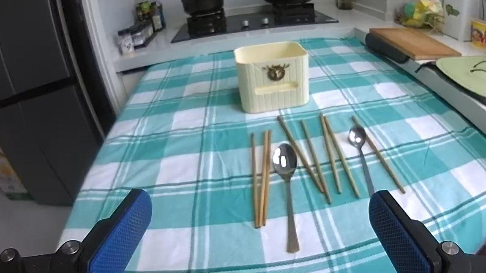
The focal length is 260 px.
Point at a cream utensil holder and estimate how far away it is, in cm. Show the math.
Position in the image: (271, 71)
Endpoints: (238, 81), (308, 71)
Size in pixels = √((308 - 238)² + (81 - 71)²) = 71 px
Actual size ≈ 15.4 cm
Depth = focal length · actual size / size in pixels = 260 · 15.4 / 71 = 56.4 cm
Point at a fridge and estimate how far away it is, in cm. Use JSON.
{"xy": [60, 144], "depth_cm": 102.7}
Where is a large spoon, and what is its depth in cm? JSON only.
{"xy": [285, 161], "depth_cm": 43.8}
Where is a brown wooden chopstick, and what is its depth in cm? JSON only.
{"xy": [356, 122], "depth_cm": 52.6}
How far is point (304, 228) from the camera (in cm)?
33.0
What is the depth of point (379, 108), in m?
0.564
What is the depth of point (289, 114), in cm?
58.5
